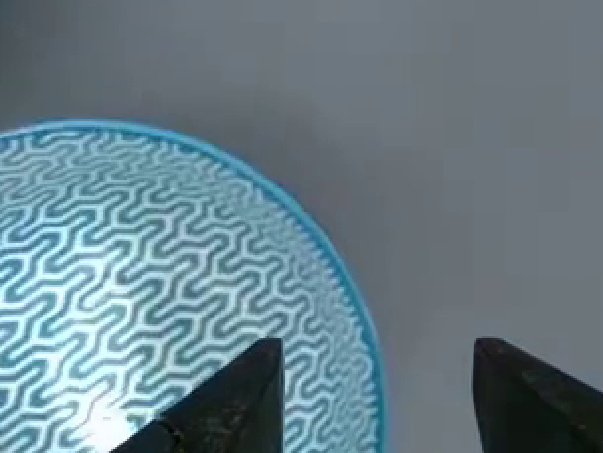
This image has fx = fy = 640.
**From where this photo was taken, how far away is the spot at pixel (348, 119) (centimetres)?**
20.5 cm.

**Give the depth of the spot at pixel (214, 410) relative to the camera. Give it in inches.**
3.0 in.

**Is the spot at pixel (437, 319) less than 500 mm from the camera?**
Yes.

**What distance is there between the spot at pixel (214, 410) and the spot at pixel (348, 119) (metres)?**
0.143 m.

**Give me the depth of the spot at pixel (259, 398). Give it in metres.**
0.081 m.

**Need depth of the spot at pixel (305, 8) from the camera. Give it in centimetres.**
20.2 cm.

